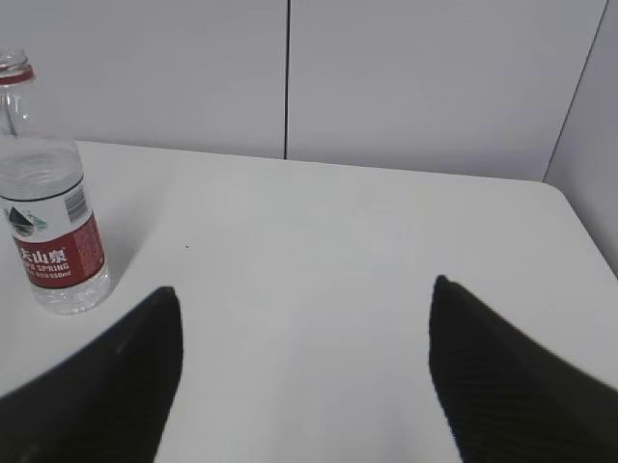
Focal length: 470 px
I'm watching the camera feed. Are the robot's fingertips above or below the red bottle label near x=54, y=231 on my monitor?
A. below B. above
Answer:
A. below
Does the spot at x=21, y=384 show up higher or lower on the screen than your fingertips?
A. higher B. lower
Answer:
B. lower
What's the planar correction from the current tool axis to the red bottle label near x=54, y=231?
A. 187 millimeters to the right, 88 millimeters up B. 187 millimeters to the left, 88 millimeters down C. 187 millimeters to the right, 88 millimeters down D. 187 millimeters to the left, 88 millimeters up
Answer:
B. 187 millimeters to the left, 88 millimeters down
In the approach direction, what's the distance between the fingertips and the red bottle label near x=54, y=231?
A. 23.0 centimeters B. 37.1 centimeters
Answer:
A. 23.0 centimeters
